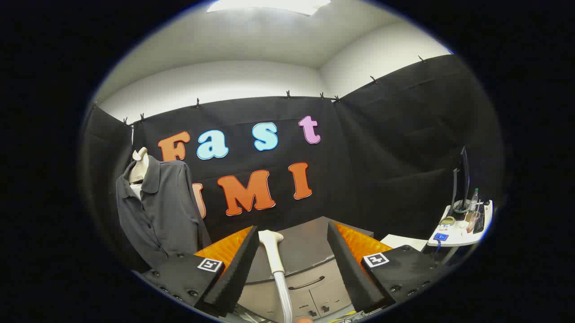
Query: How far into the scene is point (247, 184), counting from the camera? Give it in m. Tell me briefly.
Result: The distance between the lens and point (247, 184) is 1.055 m.
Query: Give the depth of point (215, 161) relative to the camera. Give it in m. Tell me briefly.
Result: From where the picture was taken, point (215, 161) is about 0.969 m away.
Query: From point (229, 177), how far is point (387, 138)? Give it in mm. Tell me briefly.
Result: Straight-line distance, point (229, 177) to point (387, 138): 1506 mm.
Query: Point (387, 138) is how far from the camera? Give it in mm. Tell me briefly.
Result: The distance from the camera to point (387, 138) is 1210 mm.
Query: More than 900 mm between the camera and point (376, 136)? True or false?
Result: True.
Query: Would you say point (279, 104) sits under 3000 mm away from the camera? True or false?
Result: True.
